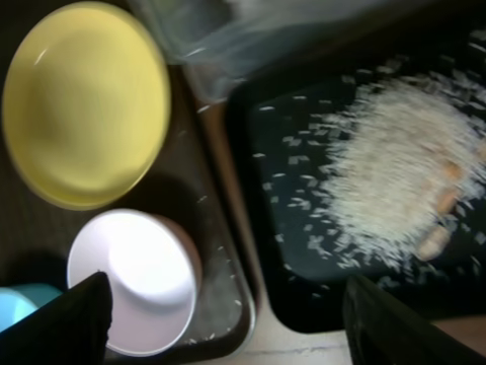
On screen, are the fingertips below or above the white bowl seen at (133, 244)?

below

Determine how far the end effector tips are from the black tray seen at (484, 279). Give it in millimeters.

230 mm

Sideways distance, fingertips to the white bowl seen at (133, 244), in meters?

left 0.086 m

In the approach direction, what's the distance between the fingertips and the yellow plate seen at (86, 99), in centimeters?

25.0 cm

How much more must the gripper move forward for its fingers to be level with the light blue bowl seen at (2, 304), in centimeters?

18.1 cm

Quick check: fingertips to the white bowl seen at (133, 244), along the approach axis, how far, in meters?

0.181 m

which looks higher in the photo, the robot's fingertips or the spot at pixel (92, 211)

the spot at pixel (92, 211)

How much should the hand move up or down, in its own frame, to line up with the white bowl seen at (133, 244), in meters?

down 0.110 m

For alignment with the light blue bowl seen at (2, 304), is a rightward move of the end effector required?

no

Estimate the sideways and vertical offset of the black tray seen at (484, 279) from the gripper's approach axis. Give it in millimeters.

right 183 mm, down 87 mm

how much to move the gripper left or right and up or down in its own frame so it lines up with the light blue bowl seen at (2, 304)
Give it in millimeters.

left 231 mm, down 186 mm

